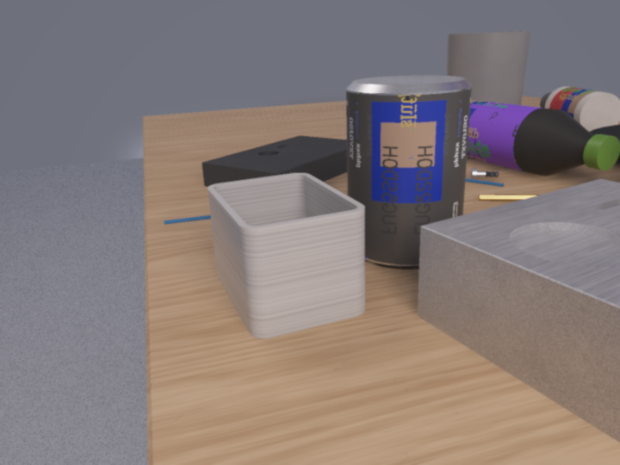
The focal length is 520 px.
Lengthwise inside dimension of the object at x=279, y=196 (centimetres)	8.0
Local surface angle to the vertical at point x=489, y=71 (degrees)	2
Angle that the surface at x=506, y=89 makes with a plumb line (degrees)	2
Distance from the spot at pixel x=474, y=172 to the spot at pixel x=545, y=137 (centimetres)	6.9
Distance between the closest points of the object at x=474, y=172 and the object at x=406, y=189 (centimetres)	15.0
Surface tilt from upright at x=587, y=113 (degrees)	0
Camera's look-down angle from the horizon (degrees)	21
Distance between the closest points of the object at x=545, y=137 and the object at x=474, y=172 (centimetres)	2.3
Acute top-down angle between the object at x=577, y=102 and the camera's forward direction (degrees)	2
